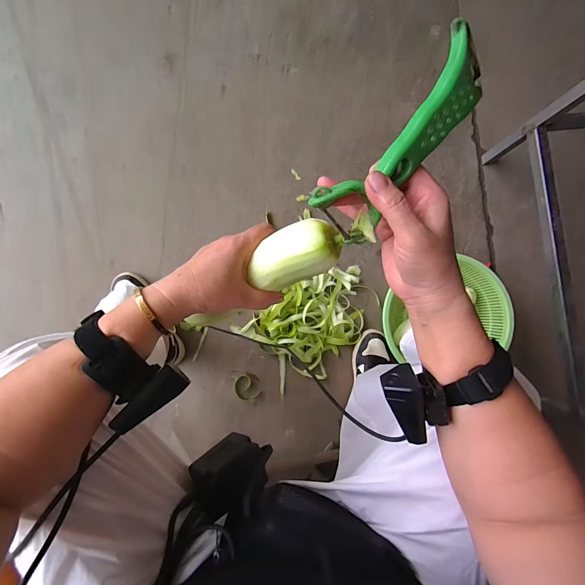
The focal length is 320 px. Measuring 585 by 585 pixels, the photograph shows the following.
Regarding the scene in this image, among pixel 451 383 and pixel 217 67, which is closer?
pixel 451 383

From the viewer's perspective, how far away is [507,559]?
0.23m

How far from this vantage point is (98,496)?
11.13 inches

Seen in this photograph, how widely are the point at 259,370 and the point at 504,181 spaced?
0.81 metres

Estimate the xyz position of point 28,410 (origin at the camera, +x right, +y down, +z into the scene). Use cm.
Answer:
(-19.0, 8.5, 22.8)

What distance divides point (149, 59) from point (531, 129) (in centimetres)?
91.4

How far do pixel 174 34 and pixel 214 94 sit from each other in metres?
0.18

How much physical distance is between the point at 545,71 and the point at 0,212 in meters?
1.43

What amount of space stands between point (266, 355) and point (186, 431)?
0.25m

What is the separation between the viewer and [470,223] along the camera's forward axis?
824 millimetres

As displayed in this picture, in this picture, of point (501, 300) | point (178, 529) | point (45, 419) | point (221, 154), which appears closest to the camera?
point (45, 419)

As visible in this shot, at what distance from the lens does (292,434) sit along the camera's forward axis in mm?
761

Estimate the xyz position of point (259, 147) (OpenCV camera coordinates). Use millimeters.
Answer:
(-84, -373, 812)

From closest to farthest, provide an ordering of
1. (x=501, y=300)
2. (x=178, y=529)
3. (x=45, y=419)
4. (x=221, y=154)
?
(x=45, y=419) → (x=178, y=529) → (x=501, y=300) → (x=221, y=154)

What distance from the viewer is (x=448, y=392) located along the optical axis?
0.27 meters

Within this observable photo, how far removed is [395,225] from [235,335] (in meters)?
0.59

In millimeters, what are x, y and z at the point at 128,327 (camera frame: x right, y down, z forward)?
(-138, 29, 266)

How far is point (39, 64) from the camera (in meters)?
0.77

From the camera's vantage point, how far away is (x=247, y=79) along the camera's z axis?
2.694 feet

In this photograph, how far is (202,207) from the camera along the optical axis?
0.78 m

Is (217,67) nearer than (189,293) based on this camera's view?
No

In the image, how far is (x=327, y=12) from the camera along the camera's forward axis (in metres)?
0.84
